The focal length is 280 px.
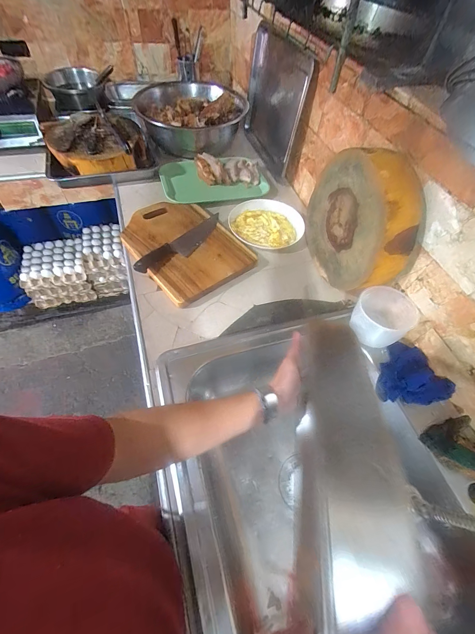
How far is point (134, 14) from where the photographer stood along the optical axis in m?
1.376

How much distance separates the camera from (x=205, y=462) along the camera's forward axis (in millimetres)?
605

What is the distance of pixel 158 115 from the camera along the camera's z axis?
3.608 ft

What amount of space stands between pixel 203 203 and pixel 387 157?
1.774 ft

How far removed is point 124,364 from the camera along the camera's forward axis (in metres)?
1.556

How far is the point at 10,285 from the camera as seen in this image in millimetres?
1414

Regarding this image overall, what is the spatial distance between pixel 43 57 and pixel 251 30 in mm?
1051

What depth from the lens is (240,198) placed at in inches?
35.58

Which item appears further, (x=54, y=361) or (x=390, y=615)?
(x=54, y=361)

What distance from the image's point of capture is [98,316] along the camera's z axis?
1682 mm

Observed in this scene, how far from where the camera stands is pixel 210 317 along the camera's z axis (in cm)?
66.1

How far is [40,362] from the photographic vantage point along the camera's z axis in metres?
1.524

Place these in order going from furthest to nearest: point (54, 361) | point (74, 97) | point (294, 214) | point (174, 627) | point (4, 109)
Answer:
point (54, 361) > point (74, 97) > point (4, 109) > point (294, 214) > point (174, 627)

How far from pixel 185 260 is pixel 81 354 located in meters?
1.162

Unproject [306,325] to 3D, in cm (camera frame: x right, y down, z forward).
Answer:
(11.1, 1.4, 44.6)

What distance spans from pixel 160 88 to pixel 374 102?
100.3cm

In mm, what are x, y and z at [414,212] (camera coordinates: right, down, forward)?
(327, -192, 513)

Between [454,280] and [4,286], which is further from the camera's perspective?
[4,286]

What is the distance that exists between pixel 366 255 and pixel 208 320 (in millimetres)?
369

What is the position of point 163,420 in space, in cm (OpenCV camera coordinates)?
(-9.5, 13.4, 36.0)

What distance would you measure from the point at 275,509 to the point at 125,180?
1.063 metres

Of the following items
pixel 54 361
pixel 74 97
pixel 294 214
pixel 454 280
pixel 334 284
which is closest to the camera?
pixel 454 280

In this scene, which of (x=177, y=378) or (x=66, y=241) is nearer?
(x=177, y=378)
